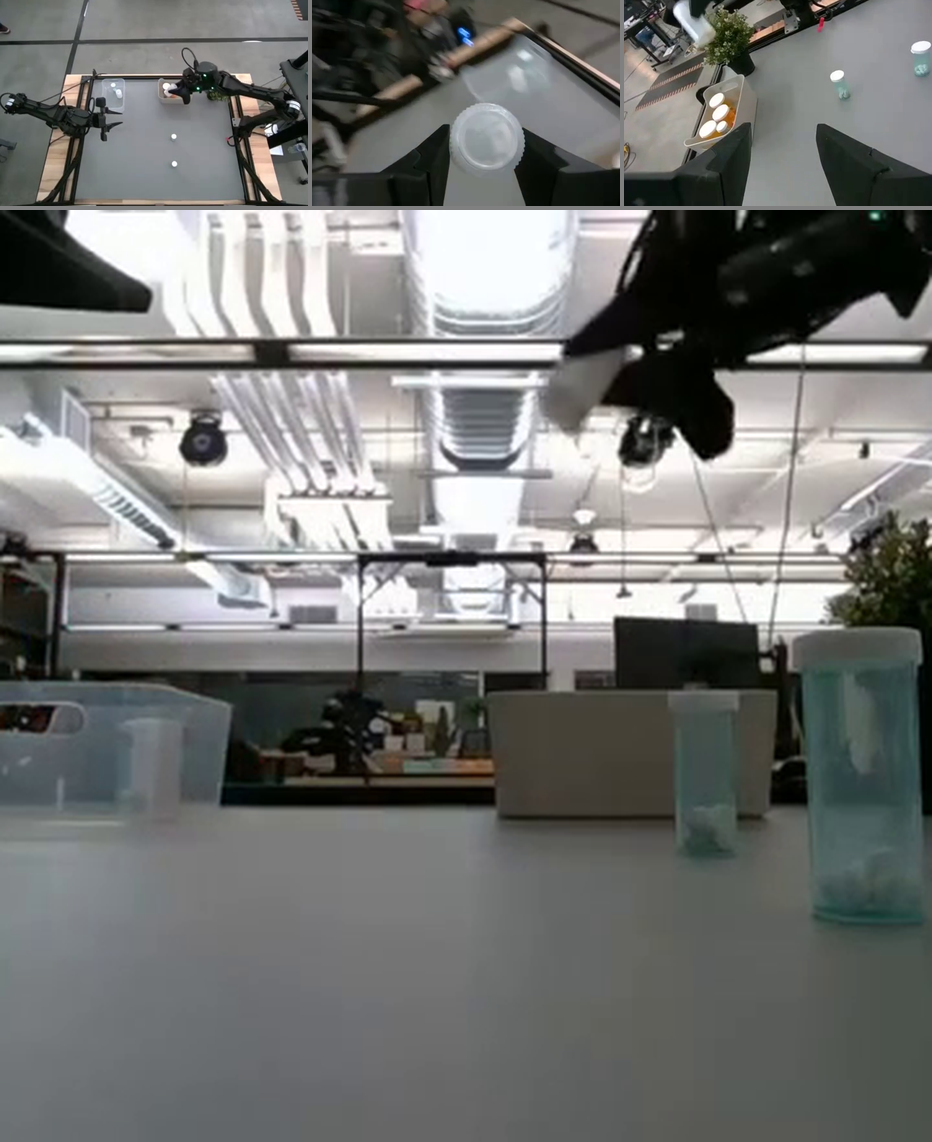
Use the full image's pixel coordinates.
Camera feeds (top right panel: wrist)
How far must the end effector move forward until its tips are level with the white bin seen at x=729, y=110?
Approx. 0.340 meters
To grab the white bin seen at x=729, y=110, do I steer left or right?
Left
